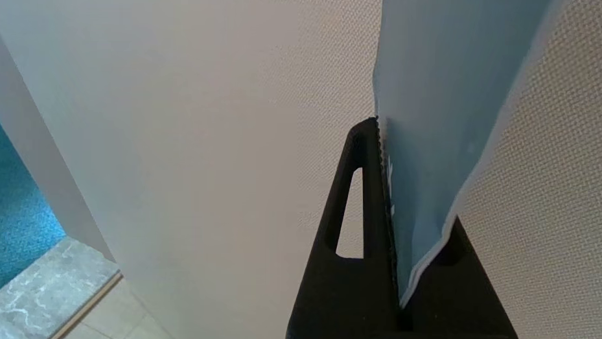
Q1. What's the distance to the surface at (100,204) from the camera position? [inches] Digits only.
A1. 32.3

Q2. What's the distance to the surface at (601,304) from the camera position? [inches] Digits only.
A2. 6.2

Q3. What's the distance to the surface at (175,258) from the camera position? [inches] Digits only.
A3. 24.4

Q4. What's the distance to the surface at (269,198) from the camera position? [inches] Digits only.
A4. 12.4

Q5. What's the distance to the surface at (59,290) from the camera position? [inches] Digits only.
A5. 45.5

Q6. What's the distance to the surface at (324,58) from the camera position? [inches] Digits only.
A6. 7.7

